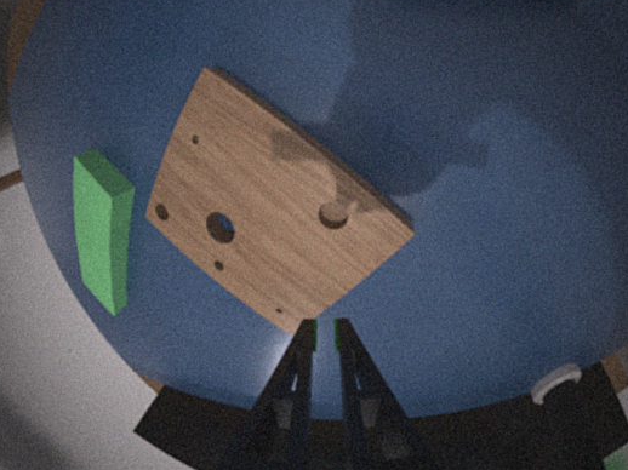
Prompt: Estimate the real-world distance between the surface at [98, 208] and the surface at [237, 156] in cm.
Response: Roughly 19.2 cm.

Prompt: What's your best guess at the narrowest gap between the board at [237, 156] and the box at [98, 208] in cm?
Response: Roughly 4.0 cm.

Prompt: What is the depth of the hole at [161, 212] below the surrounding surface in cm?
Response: Roughly 1.3 cm.

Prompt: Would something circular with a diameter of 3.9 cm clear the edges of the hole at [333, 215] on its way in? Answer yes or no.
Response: No.

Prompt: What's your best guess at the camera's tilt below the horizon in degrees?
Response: Roughly 59 deg.

